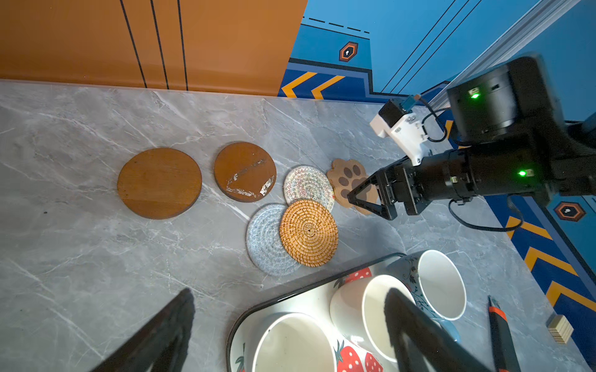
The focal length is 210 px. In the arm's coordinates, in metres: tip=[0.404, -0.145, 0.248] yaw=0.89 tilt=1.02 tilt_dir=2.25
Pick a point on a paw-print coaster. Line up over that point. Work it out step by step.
Paw-print coaster: at (346, 174)
Spot straight below the gripper: (232, 309)
Offset right in the image ≈ 0.207 m
Offset up in the image ≈ 0.233 m
Image right, in the arm's axes = (cos(yaw), sin(yaw)) = (cos(0.89), sin(0.89)) = (0.629, 0.777)
Image up, in the arm's axes = (-sin(yaw), cos(yaw)) = (-0.777, 0.629)
Move = offset right · image right + offset up · image up = 0.207 · (0.629, 0.777) + 0.233 · (-0.777, 0.629) = (-0.051, 0.307) m
New position = tip + move = (0.404, -0.145) + (-0.051, 0.307) = (0.353, 0.162) m
Length of the move = √((-0.051)² + 0.307²) = 0.311 m
Lined up before moving (within 0.02 m)? 0.311 ≥ 0.02, so no
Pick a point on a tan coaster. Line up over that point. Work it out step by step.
Tan coaster: at (309, 226)
Spot straight below the gripper: (232, 309)
Offset right in the image ≈ 0.114 m
Offset up in the image ≈ 0.117 m
Image right, in the arm's axes = (cos(yaw), sin(yaw)) = (cos(0.89), sin(0.89)) = (0.629, 0.777)
Image up, in the arm's axes = (-sin(yaw), cos(yaw)) = (-0.777, 0.629)
Move = offset right · image right + offset up · image up = 0.114 · (0.629, 0.777) + 0.117 · (-0.777, 0.629) = (-0.019, 0.162) m
New position = tip + move = (0.404, -0.145) + (-0.019, 0.162) = (0.385, 0.017) m
Length of the move = √((-0.019)² + 0.162²) = 0.163 m
Lined up before moving (within 0.02 m)? 0.163 ≥ 0.02, so no
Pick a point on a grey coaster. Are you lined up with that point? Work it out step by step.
Grey coaster: at (268, 253)
Spot straight below the gripper: (232, 309)
Offset right in the image ≈ 0.044 m
Offset up in the image ≈ 0.071 m
Image right, in the arm's axes = (cos(yaw), sin(yaw)) = (cos(0.89), sin(0.89)) = (0.629, 0.777)
Image up, in the arm's axes = (-sin(yaw), cos(yaw)) = (-0.777, 0.629)
Move = offset right · image right + offset up · image up = 0.044 · (0.629, 0.777) + 0.071 · (-0.777, 0.629) = (-0.027, 0.079) m
New position = tip + move = (0.404, -0.145) + (-0.027, 0.079) = (0.377, -0.066) m
Length of the move = √((-0.027)² + 0.079²) = 0.083 m
Lined up (within 0.02 m)? 0.083 ≥ 0.02, so no
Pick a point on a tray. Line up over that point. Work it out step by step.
Tray: at (309, 300)
Spot straight below the gripper: (232, 309)
Offset right in the image ≈ 0.112 m
Offset up in the image ≈ 0.011 m
Image right, in the arm's axes = (cos(yaw), sin(yaw)) = (cos(0.89), sin(0.89)) = (0.629, 0.777)
Image up, in the arm's axes = (-sin(yaw), cos(yaw)) = (-0.777, 0.629)
Move = offset right · image right + offset up · image up = 0.112 · (0.629, 0.777) + 0.011 · (-0.777, 0.629) = (0.062, 0.094) m
New position = tip + move = (0.404, -0.145) + (0.062, 0.094) = (0.466, -0.051) m
Length of the move = √(0.062² + 0.094²) = 0.113 m
Lined up before moving (within 0.02 m)? 0.113 ≥ 0.02, so no
